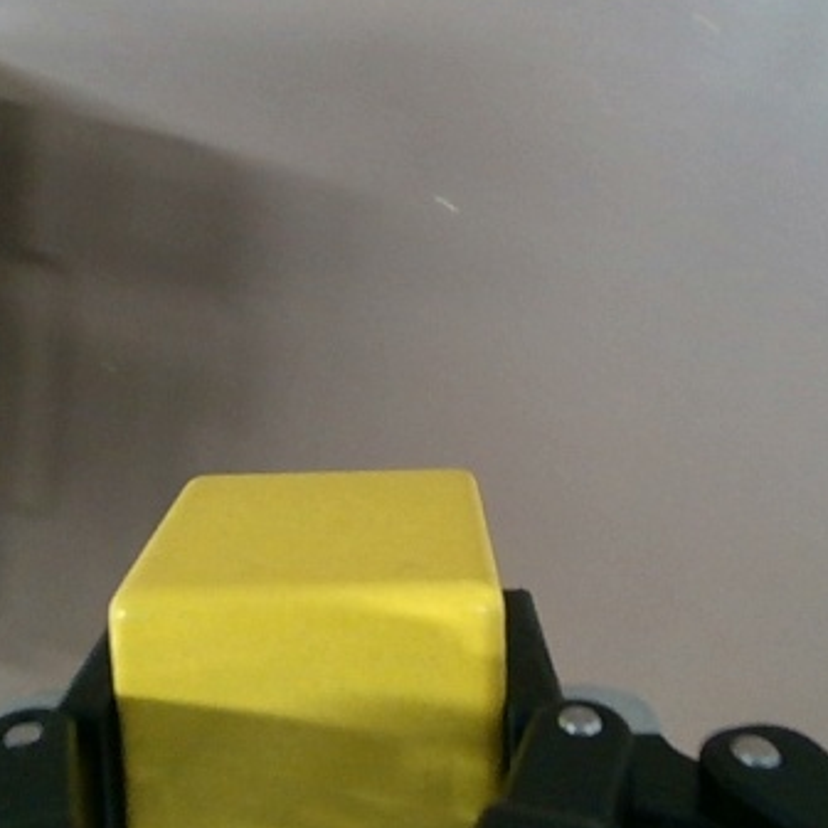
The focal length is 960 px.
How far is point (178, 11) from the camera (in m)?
0.505
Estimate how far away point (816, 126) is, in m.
0.458
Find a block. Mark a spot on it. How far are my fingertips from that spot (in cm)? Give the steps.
Where the fingertips would meet: at (327, 634), depth ≈ 16.4 cm
Block: at (311, 617), depth ≈ 12.0 cm
Forward = object depth - fingertip depth = 12.0 - 16.4 = -4.4 cm
Right of the fingertips ≈ 0.1 cm
Down from the fingertips ≈ -1.8 cm
Total distance = √(forward² + right² + down²) = √((-4.4)² + 0.1² + (-1.8)²) = 4.8 cm
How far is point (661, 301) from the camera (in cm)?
49.5
